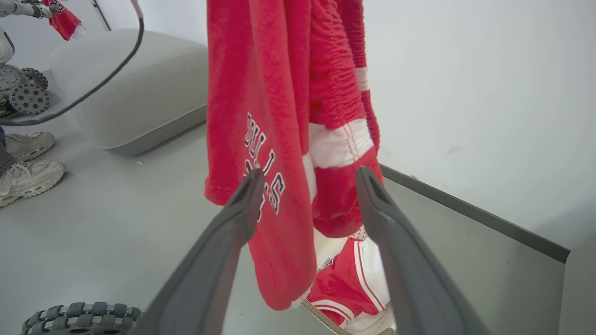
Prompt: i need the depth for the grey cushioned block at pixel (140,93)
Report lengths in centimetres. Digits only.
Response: 70.8

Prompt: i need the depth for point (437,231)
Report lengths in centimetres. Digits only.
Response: 58.1

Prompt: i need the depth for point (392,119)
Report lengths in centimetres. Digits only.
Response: 64.6

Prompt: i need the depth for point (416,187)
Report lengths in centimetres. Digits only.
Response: 69.6

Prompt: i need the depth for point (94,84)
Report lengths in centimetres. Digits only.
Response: 65.6

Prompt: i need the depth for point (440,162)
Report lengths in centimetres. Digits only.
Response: 59.5

